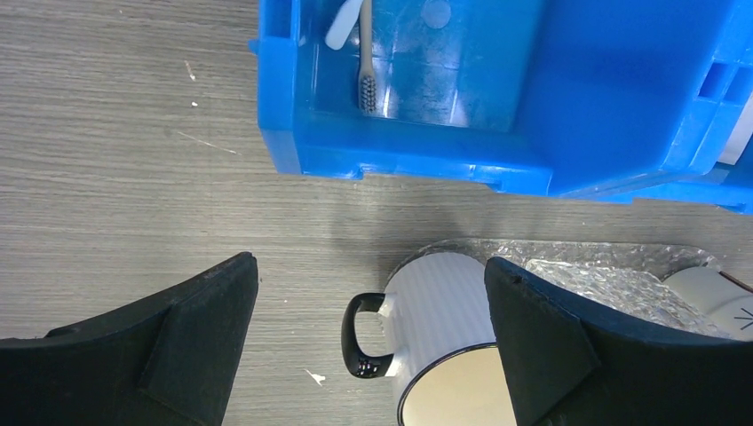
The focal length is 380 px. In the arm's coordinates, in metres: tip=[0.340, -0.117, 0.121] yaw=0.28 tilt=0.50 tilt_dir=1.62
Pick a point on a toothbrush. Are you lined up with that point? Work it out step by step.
Toothbrush: at (365, 44)
Going straight down, the gripper lands at: (351, 180)
Error right in the picture ≈ 0.008 m
Error up in the picture ≈ 0.080 m
Picture right, in the arm's axes = (cos(yaw), sin(yaw)) = (cos(0.28), sin(0.28)) = (0.961, 0.276)
Picture up, in the arm's axes = (-sin(yaw), cos(yaw)) = (-0.276, 0.961)
Move = error right · picture right + error up · picture up = 0.008 · (0.961, 0.276) + 0.080 · (-0.276, 0.961) = (-0.014, 0.079) m
New position = tip + move = (0.340, -0.117) + (-0.014, 0.079) = (0.326, -0.038) m
Distance to move = √((-0.014)² + 0.079²) = 0.080 m
Lined up (within 0.02 m)? 0.080 ≥ 0.02, so no
